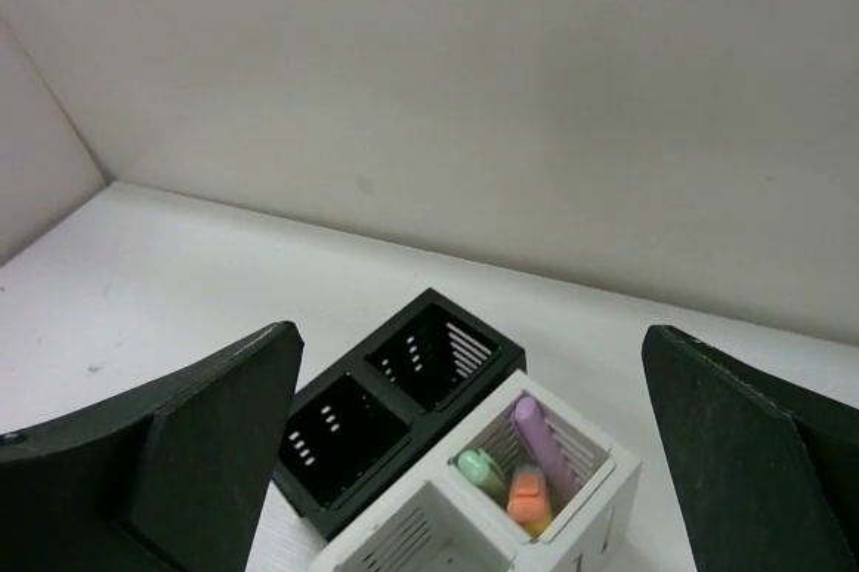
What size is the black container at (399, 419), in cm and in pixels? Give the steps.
Actual span: about 18.2 cm
Edges: (284, 493), (478, 321)
Apparent span = sqrt((478 - 284)^2 + (493 - 321)^2) = 259 px
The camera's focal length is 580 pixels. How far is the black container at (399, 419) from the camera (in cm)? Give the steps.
Depth = focal length * actual span / apparent span = 580 * 18.2 / 259 = 40.8 cm
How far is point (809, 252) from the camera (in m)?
0.512
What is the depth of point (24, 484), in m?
0.061
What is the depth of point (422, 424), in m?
0.397
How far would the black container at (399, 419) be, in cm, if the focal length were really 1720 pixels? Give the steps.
Depth = focal length * actual span / apparent span = 1720 * 18.2 / 259 = 120.9 cm
